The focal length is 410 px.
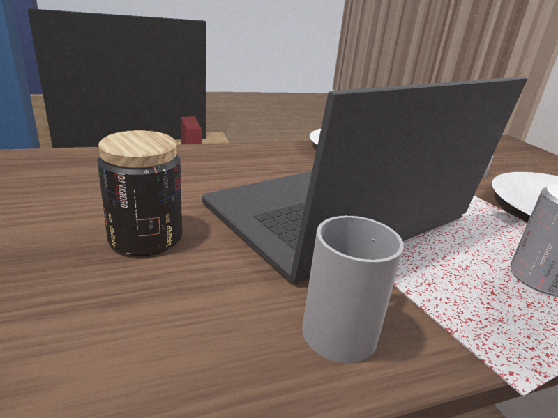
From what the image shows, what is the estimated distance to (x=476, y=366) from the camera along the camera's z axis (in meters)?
0.368

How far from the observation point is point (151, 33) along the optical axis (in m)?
2.246

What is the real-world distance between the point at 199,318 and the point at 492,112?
418 mm

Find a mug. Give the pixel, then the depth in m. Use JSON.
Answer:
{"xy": [350, 287], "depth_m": 0.321}

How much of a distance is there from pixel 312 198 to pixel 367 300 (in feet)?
0.353

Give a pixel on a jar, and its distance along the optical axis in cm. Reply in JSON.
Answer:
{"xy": [141, 191], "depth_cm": 42.7}

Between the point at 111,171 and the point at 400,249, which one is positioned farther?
the point at 111,171

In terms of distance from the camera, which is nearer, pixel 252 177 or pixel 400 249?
pixel 400 249

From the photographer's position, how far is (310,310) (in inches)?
14.15

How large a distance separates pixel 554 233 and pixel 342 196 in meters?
0.239

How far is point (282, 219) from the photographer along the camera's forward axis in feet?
1.781

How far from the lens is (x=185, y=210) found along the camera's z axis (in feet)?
1.878

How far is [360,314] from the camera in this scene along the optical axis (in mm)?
333

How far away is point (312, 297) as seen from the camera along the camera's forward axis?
1.156 ft

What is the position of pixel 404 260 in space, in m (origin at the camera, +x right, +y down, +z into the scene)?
(0.154, 0.064, 0.505)

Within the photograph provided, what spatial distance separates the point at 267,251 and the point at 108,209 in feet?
0.594

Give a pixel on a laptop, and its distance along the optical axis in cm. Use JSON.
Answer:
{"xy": [377, 167], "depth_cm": 41.9}

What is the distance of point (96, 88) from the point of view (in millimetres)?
2286

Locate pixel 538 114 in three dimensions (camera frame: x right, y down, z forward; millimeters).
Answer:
(684, -249, 1083)

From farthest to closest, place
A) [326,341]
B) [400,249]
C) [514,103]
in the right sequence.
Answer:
1. [514,103]
2. [326,341]
3. [400,249]
